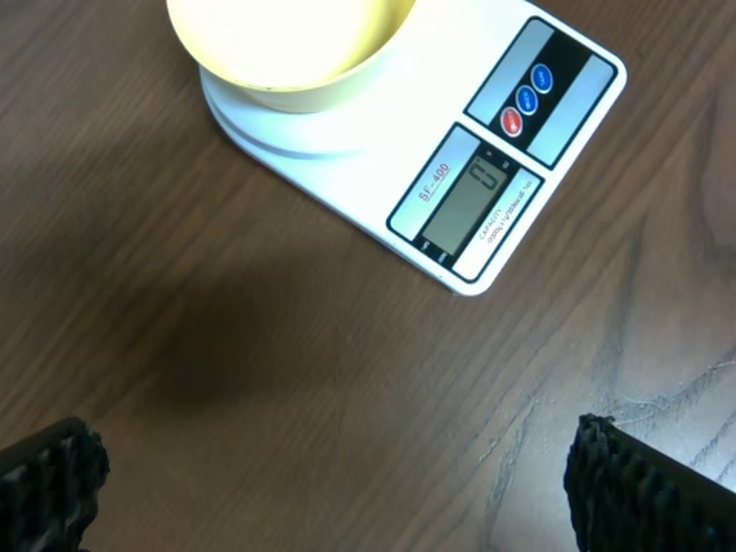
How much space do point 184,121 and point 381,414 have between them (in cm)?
21.0

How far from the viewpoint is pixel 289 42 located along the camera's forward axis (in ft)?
0.827

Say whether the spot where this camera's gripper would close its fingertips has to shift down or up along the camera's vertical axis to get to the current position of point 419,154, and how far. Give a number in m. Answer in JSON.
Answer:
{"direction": "up", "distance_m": 0.097}

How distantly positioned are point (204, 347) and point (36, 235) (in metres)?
0.133

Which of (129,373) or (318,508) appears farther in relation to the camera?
(129,373)

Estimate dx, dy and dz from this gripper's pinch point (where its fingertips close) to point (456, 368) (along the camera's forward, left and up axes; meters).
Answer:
(0.167, -0.052, -0.014)

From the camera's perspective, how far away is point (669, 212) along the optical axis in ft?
0.879

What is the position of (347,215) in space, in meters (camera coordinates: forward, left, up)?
(0.260, 0.011, 0.032)

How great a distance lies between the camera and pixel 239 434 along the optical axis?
0.869 feet

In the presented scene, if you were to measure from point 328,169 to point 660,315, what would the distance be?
0.185 meters

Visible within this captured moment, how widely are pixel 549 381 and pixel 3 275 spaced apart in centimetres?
32.4

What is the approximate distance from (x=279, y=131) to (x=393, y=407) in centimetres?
15.6

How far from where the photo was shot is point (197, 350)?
0.901 ft

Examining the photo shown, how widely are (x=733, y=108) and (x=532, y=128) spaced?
0.362ft

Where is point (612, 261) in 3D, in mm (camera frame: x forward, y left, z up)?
(266, -127, 8)

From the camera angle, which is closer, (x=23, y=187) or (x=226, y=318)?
(x=226, y=318)

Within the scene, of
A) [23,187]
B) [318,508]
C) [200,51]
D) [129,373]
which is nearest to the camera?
[200,51]

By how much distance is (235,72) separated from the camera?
0.802 ft

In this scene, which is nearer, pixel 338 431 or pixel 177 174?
pixel 338 431

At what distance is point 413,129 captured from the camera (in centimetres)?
26.3

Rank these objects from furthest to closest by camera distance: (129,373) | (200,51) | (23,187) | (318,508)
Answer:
1. (23,187)
2. (129,373)
3. (318,508)
4. (200,51)

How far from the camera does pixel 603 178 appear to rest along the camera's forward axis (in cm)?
27.4

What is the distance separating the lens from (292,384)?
0.267 m

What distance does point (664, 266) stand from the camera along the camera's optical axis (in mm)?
263

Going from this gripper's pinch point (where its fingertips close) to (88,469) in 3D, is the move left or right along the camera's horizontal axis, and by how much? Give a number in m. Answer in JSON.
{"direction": "left", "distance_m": 0.047}

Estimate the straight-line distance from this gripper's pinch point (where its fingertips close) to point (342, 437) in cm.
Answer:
17.3

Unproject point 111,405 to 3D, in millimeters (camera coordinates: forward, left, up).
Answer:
(273, 146, -74)
